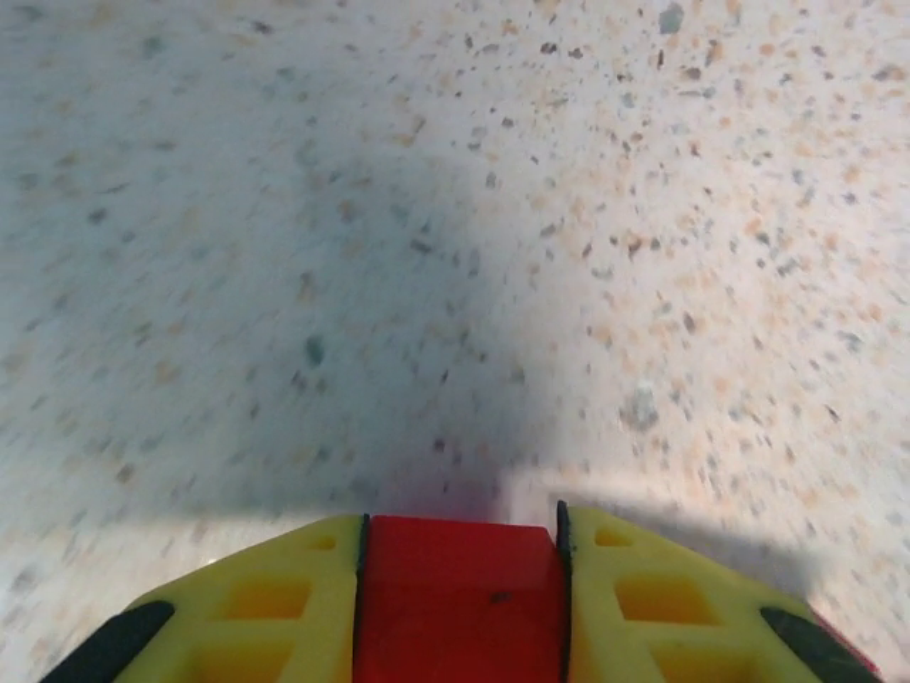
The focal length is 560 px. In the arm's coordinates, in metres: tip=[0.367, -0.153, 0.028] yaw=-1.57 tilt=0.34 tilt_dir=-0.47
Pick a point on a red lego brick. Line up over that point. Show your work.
Red lego brick: at (462, 601)
Going straight down, the gripper lands at: (462, 544)
Error right in the image ≈ -0.003 m
Error up in the image ≈ 0.003 m
Image right, in the arm's axes = (cos(yaw), sin(yaw)) = (cos(-1.57), sin(-1.57)) = (0.001, -1.000)
Image up, in the arm's axes = (-sin(yaw), cos(yaw)) = (1.000, 0.001)
Move = error right × image right + error up × image up = -0.003 × (0.001, -1.000) + 0.003 × (1.000, 0.001) = (0.003, 0.003) m
Target = tip + move = (0.367, -0.153) + (0.003, 0.003) = (0.370, -0.150) m
Length of the move = √(0.003² + 0.003²) = 0.004 m
Lined up before moving (within 0.02 m)? 0.004 < 0.02, so yes
